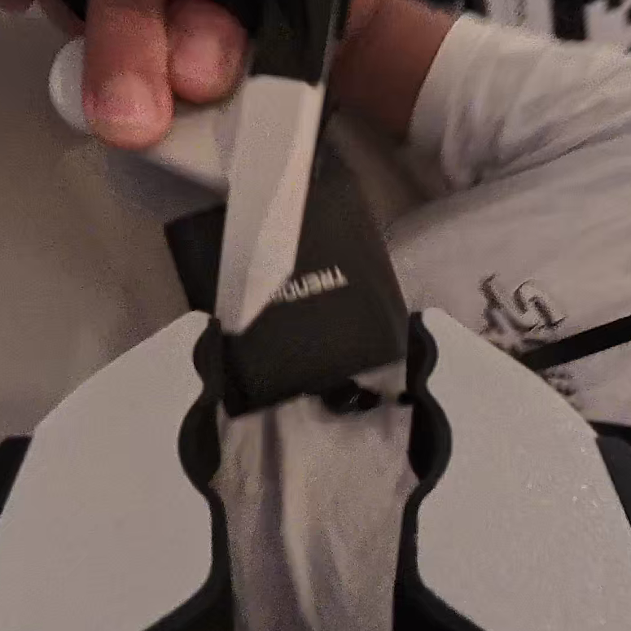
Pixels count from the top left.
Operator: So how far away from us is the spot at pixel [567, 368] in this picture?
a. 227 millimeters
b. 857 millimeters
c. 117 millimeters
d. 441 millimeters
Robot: d
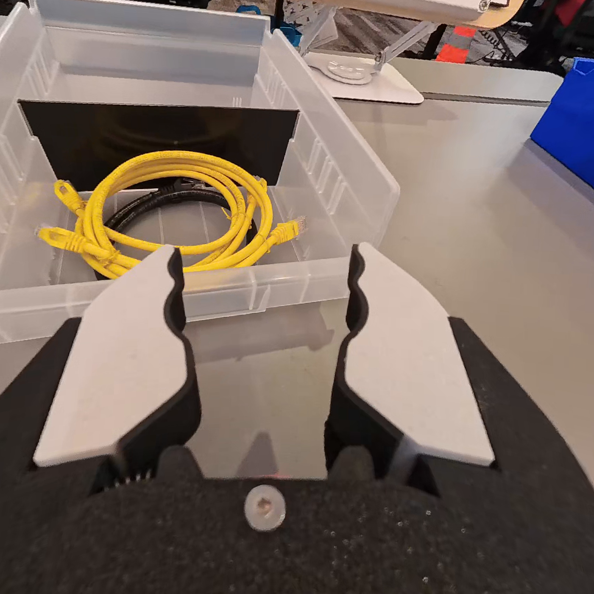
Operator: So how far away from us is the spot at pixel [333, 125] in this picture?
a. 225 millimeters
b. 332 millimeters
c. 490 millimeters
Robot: a
